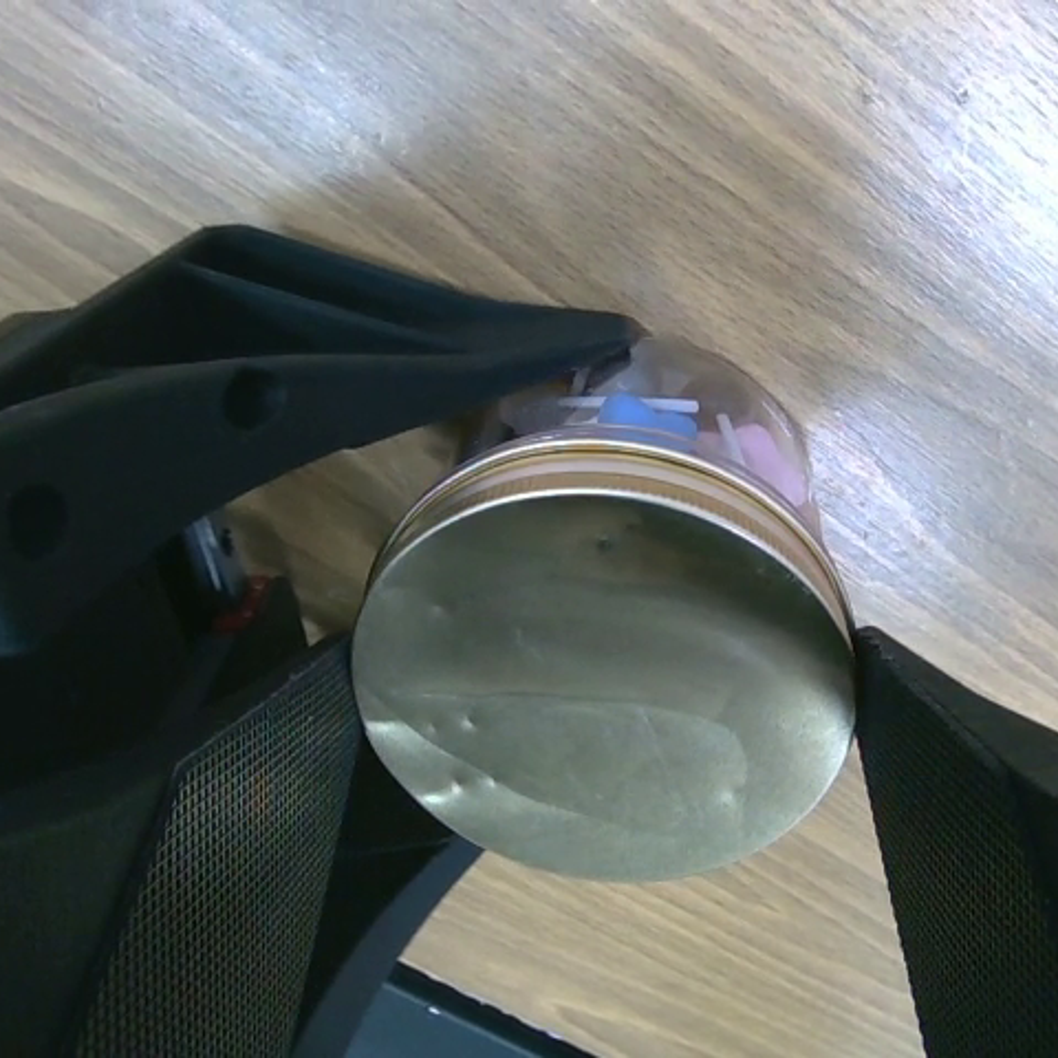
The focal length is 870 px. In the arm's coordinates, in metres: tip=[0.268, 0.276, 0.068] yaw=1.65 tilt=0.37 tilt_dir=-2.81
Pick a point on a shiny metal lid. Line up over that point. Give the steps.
Shiny metal lid: at (602, 660)
Where the gripper would land: (605, 648)
Gap right in the image ≈ 0.002 m
Gap up in the image ≈ 0.010 m
Image right, in the arm's axes = (cos(yaw), sin(yaw)) = (cos(1.65), sin(1.65)) = (-0.079, 0.997)
Image up, in the arm's axes = (-sin(yaw), cos(yaw)) = (-0.997, -0.079)
Move = gap right * image right + gap up * image up = 0.002 * (-0.079, 0.997) + 0.010 * (-0.997, -0.079) = (-0.010, 0.001) m
Goal = tip + move = (0.268, 0.276) + (-0.010, 0.001) = (0.258, 0.277) m
Length of the move = sqrt((-0.010)^2 + 0.001^2) = 0.010 m
Lined up before the move (within 0.02 m)? 0.010 < 0.02, so yes
